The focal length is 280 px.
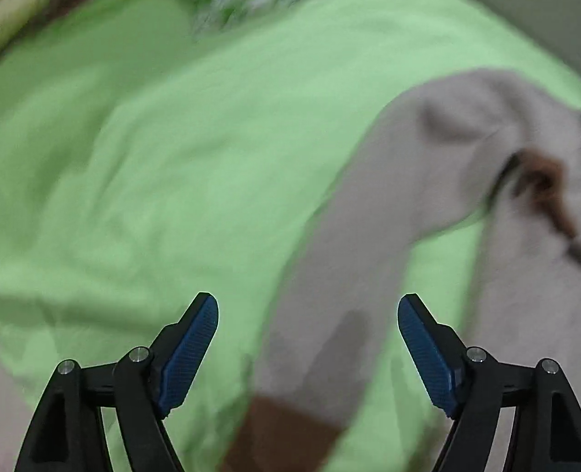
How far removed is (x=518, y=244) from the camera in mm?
160

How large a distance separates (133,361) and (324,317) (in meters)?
0.10

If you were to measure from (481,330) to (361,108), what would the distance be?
19.0 centimetres

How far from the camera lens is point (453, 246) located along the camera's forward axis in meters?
0.17

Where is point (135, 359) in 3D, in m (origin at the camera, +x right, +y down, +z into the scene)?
(-0.046, 0.037, 0.069)

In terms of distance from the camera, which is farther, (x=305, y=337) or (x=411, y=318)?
(x=305, y=337)

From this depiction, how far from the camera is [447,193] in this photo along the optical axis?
17.7cm

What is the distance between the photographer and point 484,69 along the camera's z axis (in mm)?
212

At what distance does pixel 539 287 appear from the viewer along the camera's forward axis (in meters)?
0.15

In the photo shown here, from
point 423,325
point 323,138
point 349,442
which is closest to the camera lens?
point 423,325

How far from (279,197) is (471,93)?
0.680 feet

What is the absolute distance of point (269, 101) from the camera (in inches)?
8.25

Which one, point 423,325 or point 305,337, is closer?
point 423,325

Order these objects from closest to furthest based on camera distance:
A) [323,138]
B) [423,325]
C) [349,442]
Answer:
[423,325] < [349,442] < [323,138]

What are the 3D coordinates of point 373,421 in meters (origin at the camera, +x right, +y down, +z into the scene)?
(0.048, 0.114, 0.139)

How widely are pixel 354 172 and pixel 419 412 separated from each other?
0.16m

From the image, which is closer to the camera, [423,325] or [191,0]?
[423,325]

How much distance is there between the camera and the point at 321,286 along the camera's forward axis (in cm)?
15.5

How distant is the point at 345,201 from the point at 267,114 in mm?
96

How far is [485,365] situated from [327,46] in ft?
0.92

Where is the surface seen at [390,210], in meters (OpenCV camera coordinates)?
(0.063, -0.016, 0.170)

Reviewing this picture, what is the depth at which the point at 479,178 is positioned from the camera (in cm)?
17.7

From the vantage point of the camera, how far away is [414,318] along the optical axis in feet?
0.30
